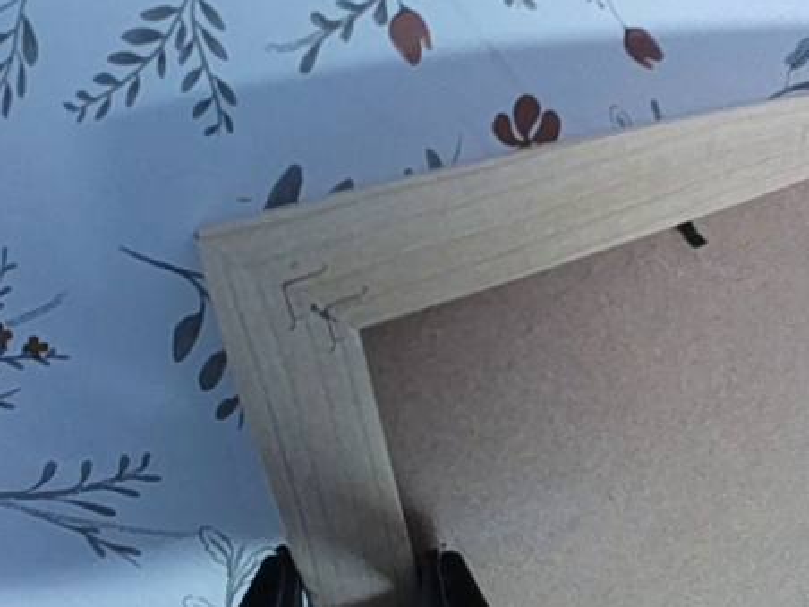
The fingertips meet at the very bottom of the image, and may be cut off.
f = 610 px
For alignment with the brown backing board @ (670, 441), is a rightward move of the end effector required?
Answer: yes
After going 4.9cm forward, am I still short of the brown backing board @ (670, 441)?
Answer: no
